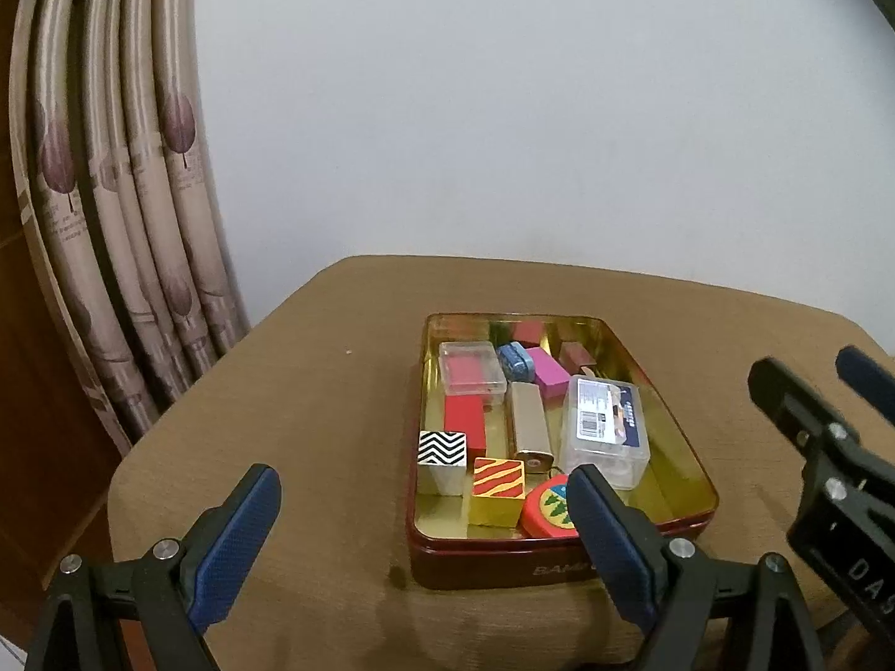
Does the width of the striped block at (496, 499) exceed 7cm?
no
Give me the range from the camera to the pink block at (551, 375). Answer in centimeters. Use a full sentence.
Seen from the camera, the pink block at (551, 375) lies at a depth of 33.3cm.
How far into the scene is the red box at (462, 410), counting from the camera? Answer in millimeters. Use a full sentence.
The distance between the lens and the red box at (462, 410) is 296mm.
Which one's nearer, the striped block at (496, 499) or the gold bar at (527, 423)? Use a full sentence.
From the camera's viewpoint, the closer of the striped block at (496, 499) and the gold bar at (527, 423) is the striped block.
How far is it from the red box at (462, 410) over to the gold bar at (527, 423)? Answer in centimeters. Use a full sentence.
distance from the red box at (462, 410) to the gold bar at (527, 423) is roughly 5.2cm
